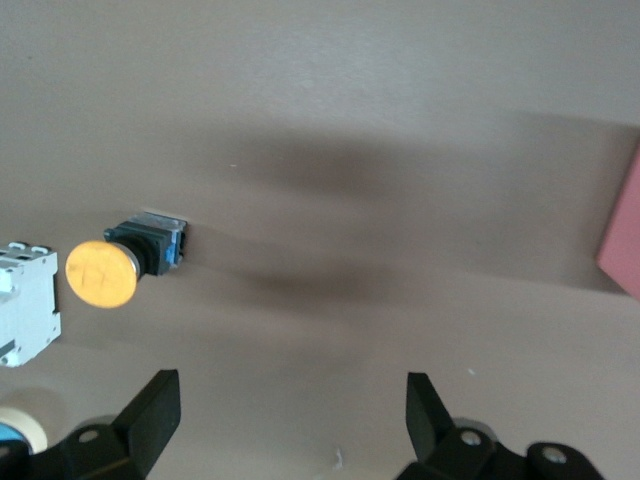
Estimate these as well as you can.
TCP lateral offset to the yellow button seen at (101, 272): 11 centimetres left
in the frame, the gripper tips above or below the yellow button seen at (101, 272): below
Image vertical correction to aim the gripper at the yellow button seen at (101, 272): up
